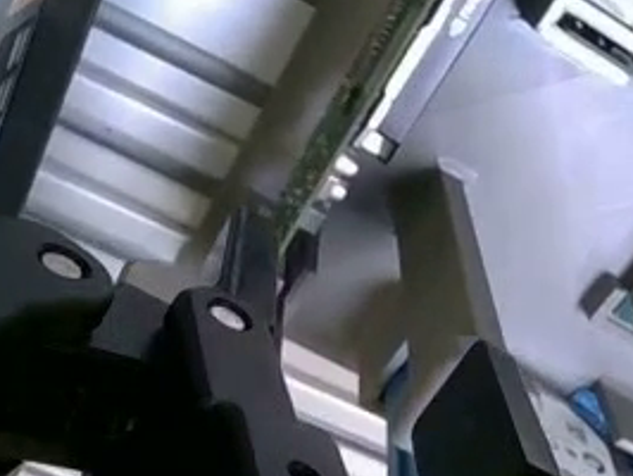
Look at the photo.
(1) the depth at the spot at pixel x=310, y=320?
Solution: It's roughly 36.8 cm from the lens.
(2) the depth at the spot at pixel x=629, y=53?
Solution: It's roughly 30.1 cm from the lens.
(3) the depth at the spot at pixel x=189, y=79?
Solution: It's roughly 33.5 cm from the lens.
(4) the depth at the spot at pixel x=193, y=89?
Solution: It's roughly 33.7 cm from the lens.
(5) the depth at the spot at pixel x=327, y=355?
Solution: It's roughly 37.6 cm from the lens.
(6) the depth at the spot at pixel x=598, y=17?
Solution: It's roughly 29.4 cm from the lens.
